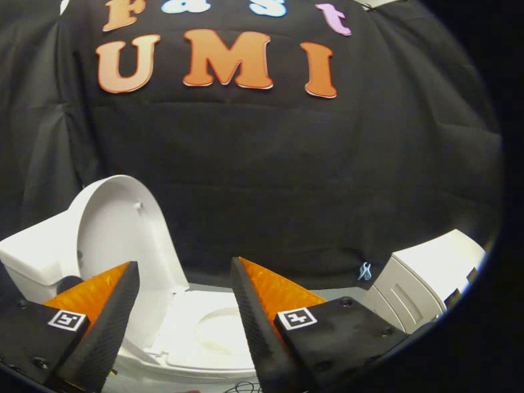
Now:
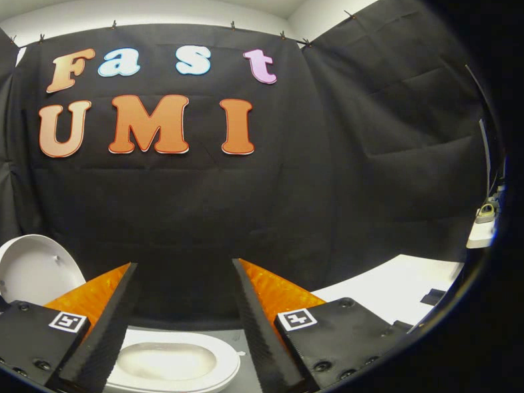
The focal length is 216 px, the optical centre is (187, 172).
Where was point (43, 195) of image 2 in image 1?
[104, 136]
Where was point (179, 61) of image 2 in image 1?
[252, 2]
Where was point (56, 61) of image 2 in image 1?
[109, 3]
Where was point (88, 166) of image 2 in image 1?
[159, 100]
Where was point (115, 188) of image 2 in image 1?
[192, 125]
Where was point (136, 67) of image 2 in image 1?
[206, 5]
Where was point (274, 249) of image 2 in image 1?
[344, 202]
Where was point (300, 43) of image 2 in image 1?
[364, 6]
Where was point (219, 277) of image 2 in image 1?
[290, 227]
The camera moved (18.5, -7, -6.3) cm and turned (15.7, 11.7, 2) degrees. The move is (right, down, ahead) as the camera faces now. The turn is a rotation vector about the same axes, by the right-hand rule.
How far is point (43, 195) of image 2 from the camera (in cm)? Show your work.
In image 1: (104, 136)
Lens distortion: too large to triangulate
Estimated depth ≈ 103.9 cm
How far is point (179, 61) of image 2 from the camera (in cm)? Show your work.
In image 1: (252, 2)
Lens distortion: too large to triangulate
Estimated depth ≈ 110.1 cm
